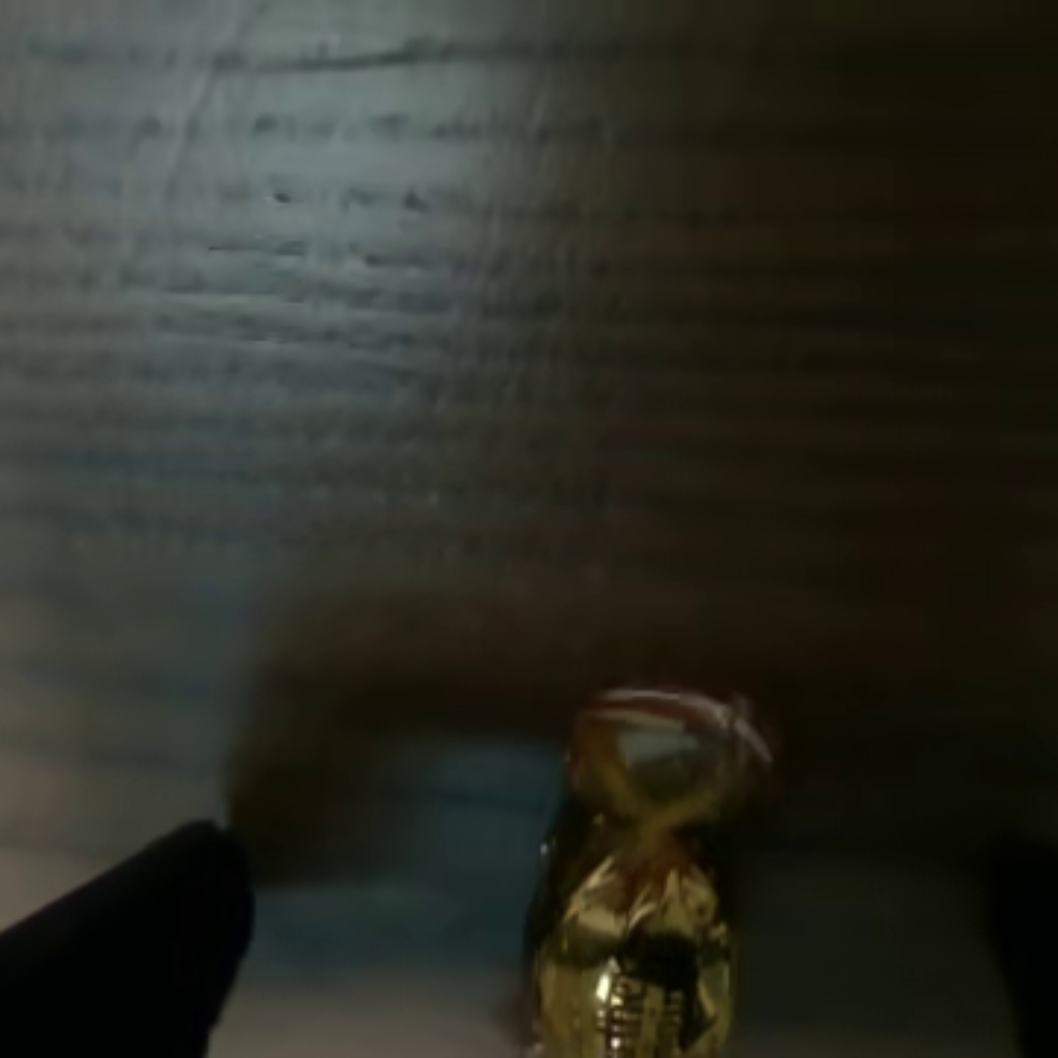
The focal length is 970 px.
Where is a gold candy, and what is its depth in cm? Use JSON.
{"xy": [639, 900], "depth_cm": 8.7}
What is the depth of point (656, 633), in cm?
8.8
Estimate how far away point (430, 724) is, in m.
0.09
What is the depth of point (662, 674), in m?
0.09
